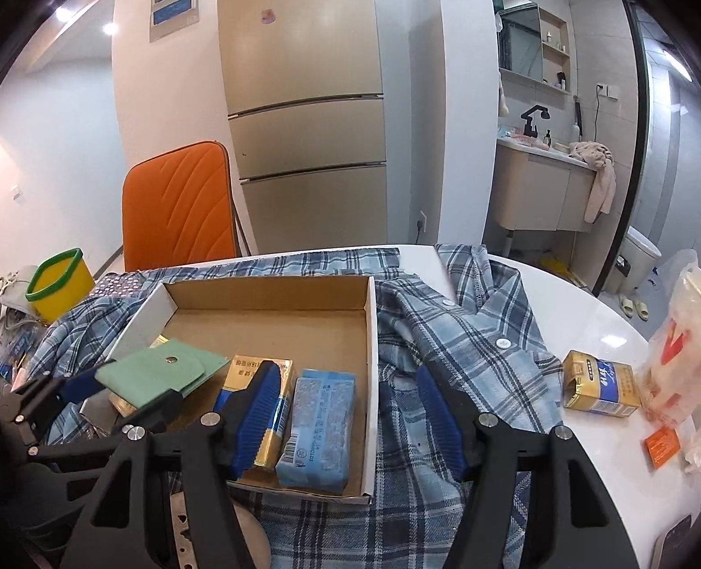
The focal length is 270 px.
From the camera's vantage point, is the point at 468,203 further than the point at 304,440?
Yes

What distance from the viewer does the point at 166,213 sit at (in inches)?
17.42

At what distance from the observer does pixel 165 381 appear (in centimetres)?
14.7

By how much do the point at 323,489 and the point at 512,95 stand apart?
180.2 centimetres

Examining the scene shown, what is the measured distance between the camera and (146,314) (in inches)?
9.07

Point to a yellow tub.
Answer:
(61,284)

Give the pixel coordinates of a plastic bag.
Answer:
(674, 341)

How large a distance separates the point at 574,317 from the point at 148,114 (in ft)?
6.145

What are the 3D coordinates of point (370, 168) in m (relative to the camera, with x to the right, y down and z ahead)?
(0.069, -0.399, 0.879)

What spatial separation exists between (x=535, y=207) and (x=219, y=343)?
139.0 centimetres

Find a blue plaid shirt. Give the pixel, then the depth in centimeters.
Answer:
[461,350], 18.6 centimeters

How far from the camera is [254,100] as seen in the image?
0.699 metres

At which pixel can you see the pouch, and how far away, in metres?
(163,372), 0.155 metres

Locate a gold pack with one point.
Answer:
[601, 390]

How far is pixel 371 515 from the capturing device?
0.391 ft

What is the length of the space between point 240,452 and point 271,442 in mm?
95

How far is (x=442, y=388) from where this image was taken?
8.9 centimetres

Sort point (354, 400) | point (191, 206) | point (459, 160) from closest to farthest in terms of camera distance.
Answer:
point (354, 400) < point (191, 206) < point (459, 160)

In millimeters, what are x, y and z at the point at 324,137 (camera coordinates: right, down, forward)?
(-84, -483, 801)

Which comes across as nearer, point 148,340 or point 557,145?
point 148,340

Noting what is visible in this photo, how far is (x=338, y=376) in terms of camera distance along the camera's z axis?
185 millimetres

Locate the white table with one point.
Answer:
(594, 324)

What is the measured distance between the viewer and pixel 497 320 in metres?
0.226
